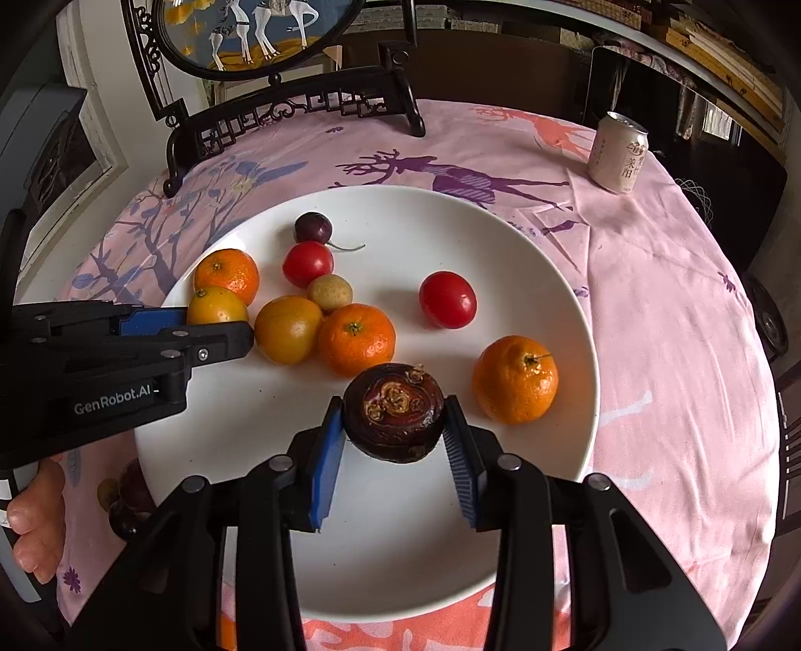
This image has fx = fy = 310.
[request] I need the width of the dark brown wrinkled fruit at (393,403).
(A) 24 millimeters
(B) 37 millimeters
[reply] B
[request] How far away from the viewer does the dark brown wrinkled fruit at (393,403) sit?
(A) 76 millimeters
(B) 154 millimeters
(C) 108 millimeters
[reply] C
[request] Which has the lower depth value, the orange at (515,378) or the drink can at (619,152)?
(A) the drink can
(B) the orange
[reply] B
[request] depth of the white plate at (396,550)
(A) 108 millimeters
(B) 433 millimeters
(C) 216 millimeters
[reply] A
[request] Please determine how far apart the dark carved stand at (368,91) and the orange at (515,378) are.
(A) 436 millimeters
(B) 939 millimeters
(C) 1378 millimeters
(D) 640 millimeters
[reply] A
